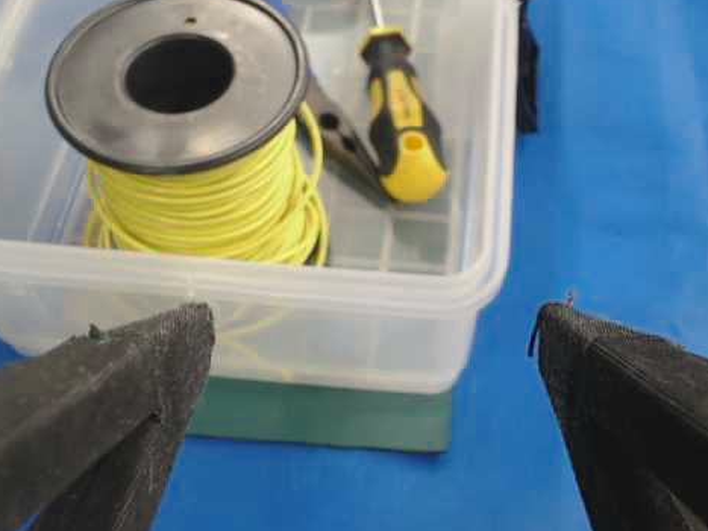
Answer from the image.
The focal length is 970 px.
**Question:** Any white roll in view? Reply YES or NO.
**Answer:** NO

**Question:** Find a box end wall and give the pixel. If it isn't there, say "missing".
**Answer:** (350,333)

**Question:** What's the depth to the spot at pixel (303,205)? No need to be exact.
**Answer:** roughly 13 inches

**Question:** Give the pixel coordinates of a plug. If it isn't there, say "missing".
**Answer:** missing

